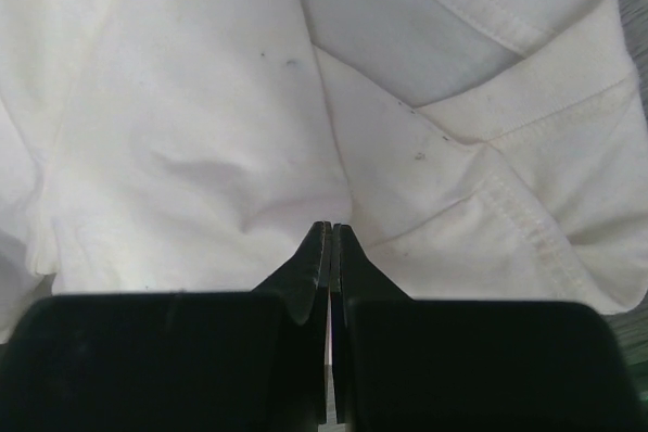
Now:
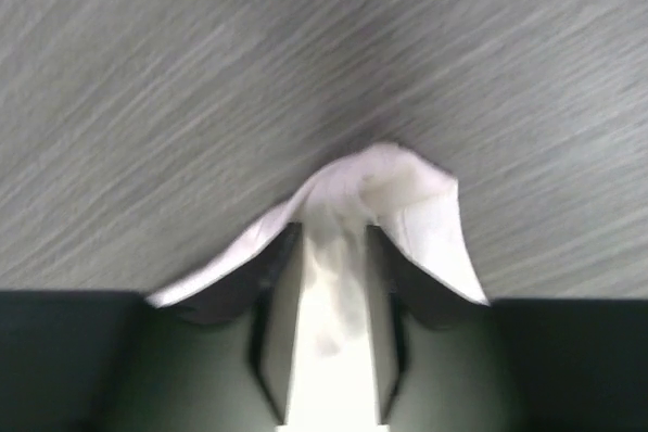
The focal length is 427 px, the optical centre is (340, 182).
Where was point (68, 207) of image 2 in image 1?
out of view
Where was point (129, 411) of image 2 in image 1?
on the gripper
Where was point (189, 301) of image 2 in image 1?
on the gripper
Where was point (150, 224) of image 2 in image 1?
out of view
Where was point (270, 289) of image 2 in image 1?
on the gripper
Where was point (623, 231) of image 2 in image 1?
out of view
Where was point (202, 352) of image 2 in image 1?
on the gripper
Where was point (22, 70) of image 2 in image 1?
out of view
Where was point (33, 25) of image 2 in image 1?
out of view
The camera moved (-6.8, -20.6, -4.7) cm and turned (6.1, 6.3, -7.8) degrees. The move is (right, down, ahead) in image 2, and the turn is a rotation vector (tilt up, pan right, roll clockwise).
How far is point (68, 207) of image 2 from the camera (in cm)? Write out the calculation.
Match in image 1: out of view, so can't triangulate
Estimated depth ≈ 18.3 cm
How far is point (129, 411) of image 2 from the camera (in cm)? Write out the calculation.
Match in image 1: it moves with the camera, so can't triangulate
Estimated depth ≈ 3.5 cm
